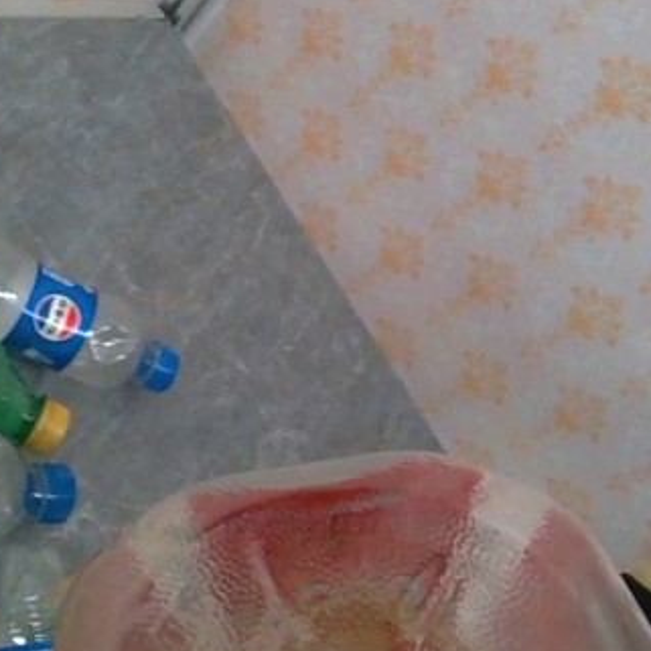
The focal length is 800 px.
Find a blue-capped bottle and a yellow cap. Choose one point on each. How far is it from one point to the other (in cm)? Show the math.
Blue-capped bottle: at (80, 331), depth: about 46.6 cm
Yellow cap: at (53, 422), depth: about 43.7 cm
Difference across the image: about 5.0 cm
Depth difference = 46.6 - 43.7 = 2.9 cm
Total distance = sqrt(difference across the image^2 + depth difference^2) = sqrt(5.0^2 + 2.9^2) = 5.8 cm
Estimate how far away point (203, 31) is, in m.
0.832
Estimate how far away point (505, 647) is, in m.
0.077
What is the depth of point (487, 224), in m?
0.717
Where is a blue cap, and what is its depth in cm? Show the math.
Position in the image: (53, 483)
Edge pixels: (51, 463), (51, 524)
Size in pixels = 524 - 463 = 61 px
True size: about 3.2 cm
Depth = focal length * true size / size in pixels = 800 * 3.2 / 61 = 42.0 cm
